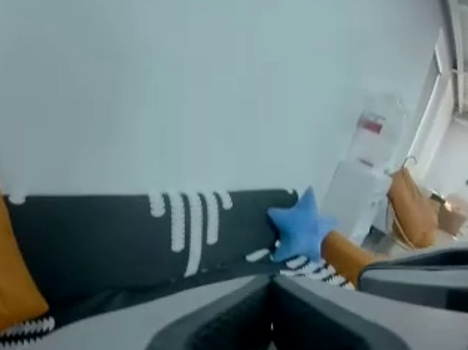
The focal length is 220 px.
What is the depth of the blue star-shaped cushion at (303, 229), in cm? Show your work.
Actual size ≈ 26.3 cm
Edge pixels: (301, 197), (305, 255)
Apparent size = √((305 − 301)² + (255 − 197)²) = 58 px
Depth = focal length × actual size ÷ apparent size = 220 × 26.3 ÷ 58 = 99.8 cm
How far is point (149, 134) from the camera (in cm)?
59.4
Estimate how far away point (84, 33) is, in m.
0.386
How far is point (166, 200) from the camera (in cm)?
66.1
